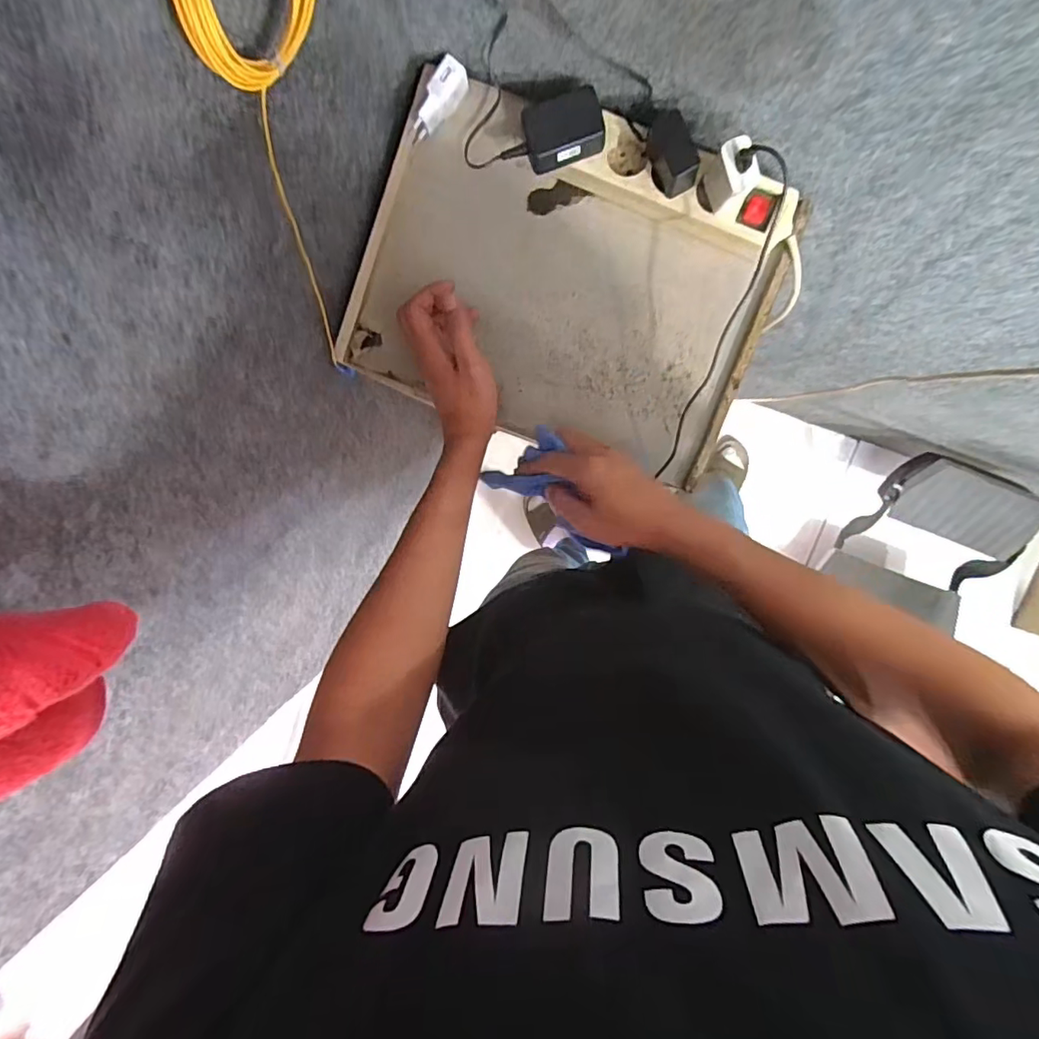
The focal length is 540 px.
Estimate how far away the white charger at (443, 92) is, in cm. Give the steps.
Edge pixels: (461, 63), (415, 140)
Physical span ≈ 8.5 cm
Span in the image = √((461 − 415)² + (140 − 63)²) = 90 px
Distance = focal length × physical span / span in the image = 540 × 8.5 / 90 = 51.0 cm
